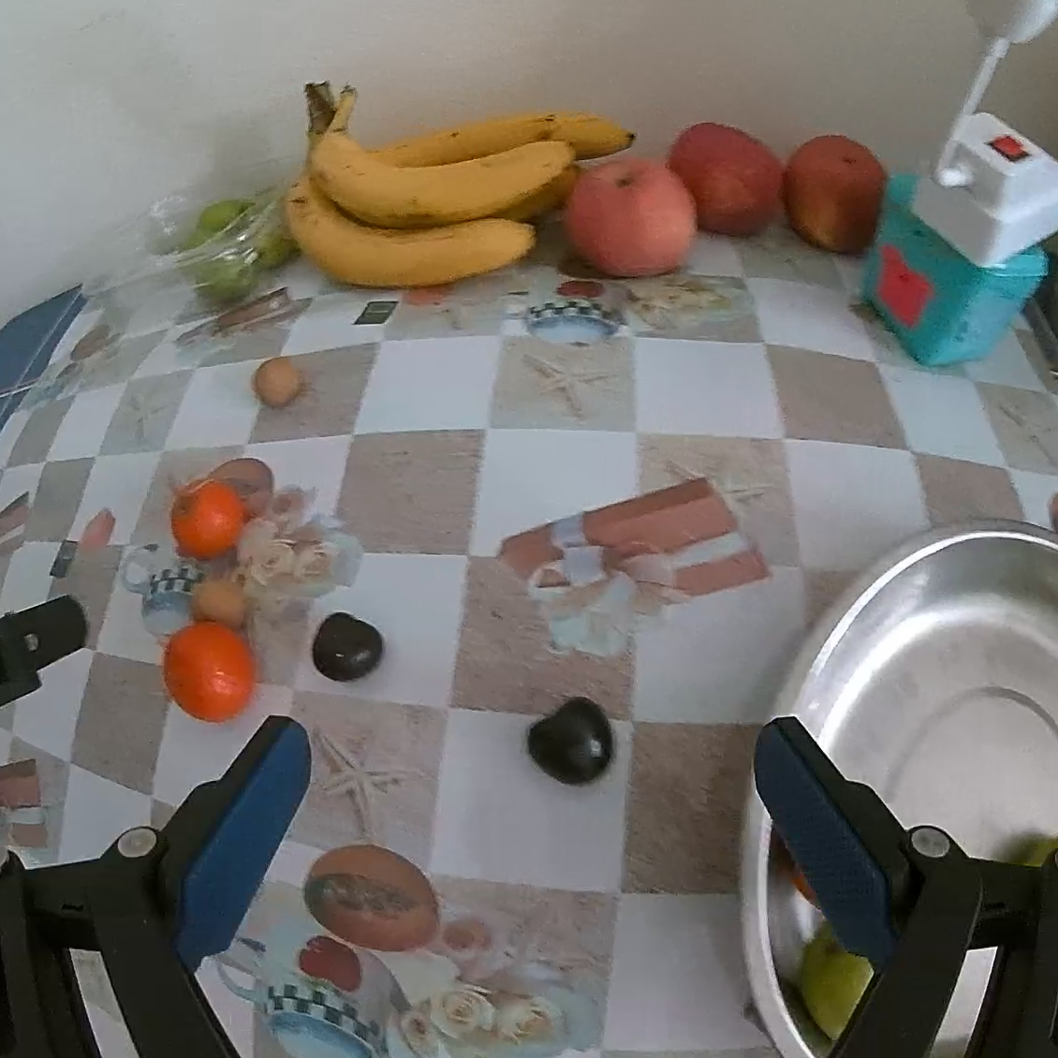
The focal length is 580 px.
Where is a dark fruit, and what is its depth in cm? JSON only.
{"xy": [571, 740], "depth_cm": 17.6}
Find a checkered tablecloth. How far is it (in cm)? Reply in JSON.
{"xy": [588, 389], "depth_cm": 25.8}
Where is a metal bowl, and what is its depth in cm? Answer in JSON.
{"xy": [991, 595], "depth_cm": 18.3}
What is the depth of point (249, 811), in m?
0.081
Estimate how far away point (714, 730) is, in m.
0.190
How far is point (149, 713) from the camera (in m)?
0.218
